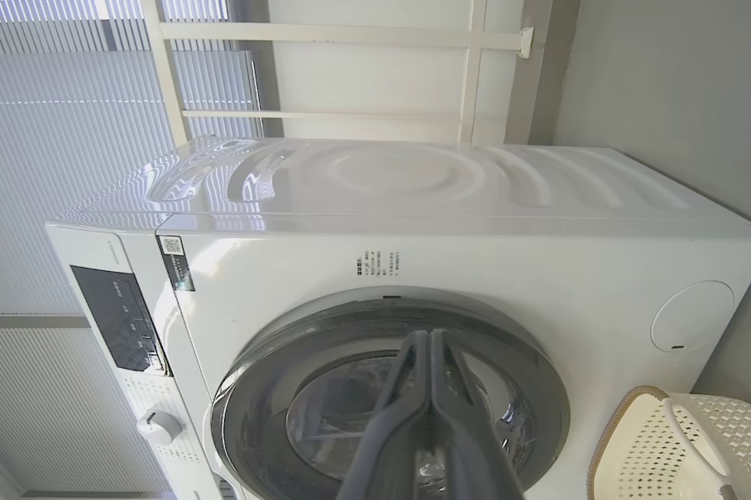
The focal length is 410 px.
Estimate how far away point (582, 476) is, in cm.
65.5
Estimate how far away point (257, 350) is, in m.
0.420
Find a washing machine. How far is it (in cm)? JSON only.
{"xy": [265, 258], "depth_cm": 40.4}
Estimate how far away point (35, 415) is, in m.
1.574
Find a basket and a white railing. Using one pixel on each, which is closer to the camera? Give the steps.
Basket: at (672, 495), depth ~ 58.9 cm
White railing: at (471, 39), depth ~ 100.1 cm
Compare the depths: 58.9 < 100.1
Answer: basket
